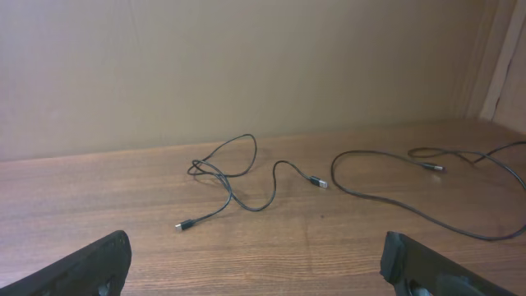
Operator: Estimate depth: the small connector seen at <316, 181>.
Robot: around 0.435 m
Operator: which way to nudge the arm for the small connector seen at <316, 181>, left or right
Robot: right
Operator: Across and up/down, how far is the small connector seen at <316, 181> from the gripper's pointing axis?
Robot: right by 0.090 m, down by 0.160 m
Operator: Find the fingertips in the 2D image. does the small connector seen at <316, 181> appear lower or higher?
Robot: higher
